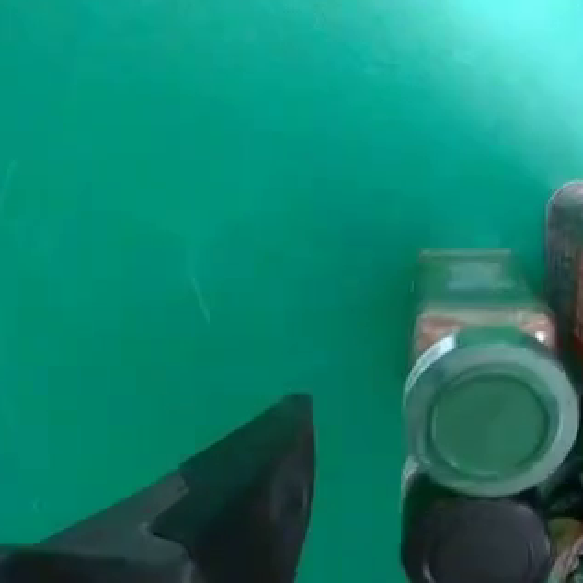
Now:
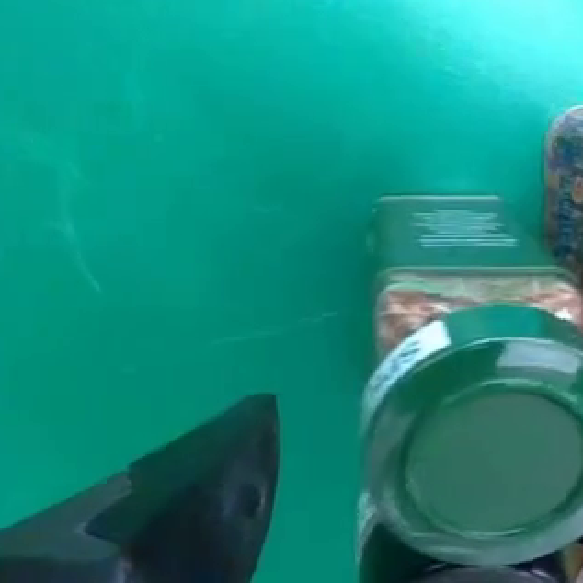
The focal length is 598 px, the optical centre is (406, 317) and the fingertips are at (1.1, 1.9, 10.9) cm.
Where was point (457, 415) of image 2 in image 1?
[461, 393]
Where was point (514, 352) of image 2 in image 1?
[495, 354]
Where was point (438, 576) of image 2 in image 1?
[454, 506]
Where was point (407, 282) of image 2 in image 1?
[435, 312]
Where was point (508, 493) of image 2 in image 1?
[496, 445]
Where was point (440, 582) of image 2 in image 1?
[455, 510]
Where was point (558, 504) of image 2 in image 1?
[530, 453]
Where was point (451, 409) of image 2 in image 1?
[457, 389]
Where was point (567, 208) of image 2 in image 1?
[560, 259]
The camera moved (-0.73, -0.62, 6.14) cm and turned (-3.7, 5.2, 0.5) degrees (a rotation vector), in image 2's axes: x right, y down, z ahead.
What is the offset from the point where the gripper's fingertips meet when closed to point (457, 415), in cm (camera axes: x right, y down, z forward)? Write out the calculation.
Same point in image 1: (461, 393)
Lens distortion: small
Without the rotation = (461, 393) rotated by (3.7, -5.2, -0.5) degrees = (407, 354)
Parallax in y = 354 - 415 = -61 px
Pixels from centre = 354 - 317 = 37 px
Depth = (focal length · move down - pixels from centre · move ahead) / parallax = (598 · (-0.62) - 37 · 6.14) / (-61) = (-370.76 - 227.18) / (-61) = -597.94 / (-61) = 9.8 cm
Right of the camera = (x - centre x) · depth / focal length = (457 - 406) · 9.8 / 598 = 0.8 cm
Down from the camera = (y - centre y) · depth / focal length = (415 - 317) · 9.8 / 598 = 1.6 cm
Offset = (right, down, depth) - fingertips = (0.8, 1.6, 9.8) - (1.1, 1.9, 10.9) = (-0.3, -0.3, -1.1) cm
Would the fingertips close on that exact spot? yes
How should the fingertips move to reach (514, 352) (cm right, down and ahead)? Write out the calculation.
Same point in image 1: (495, 354)
Lens distortion: small
Without the rotation = (495, 354) rotated by (3.7, -5.2, -0.5) degrees = (440, 315)
Parallax in x = 440 - 514 = -74 px
Pixels from centre = 440 - 406 = 34 px
Depth = (focal length · move right - pixels from centre · move ahead) / parallax = (598 · (-0.73) - 34 · 6.14) / (-74) = (-436.54 - 208.76) / (-74) = -645.3 / (-74) = 8.7 cm
Right of the camera = (x - centre x) · depth / focal length = (514 - 406) · 8.7 / 598 = 1.6 cm
Down from the camera = (y - centre y) · depth / focal length = (352 - 317) · 8.7 / 598 = 0.5 cm
Offset = (right, down, depth) - fingertips = (1.6, 0.5, 8.7) - (1.1, 1.9, 10.9) = (0.5, -1.4, -2.2) cm
Would the fingertips close on that exact spot? no
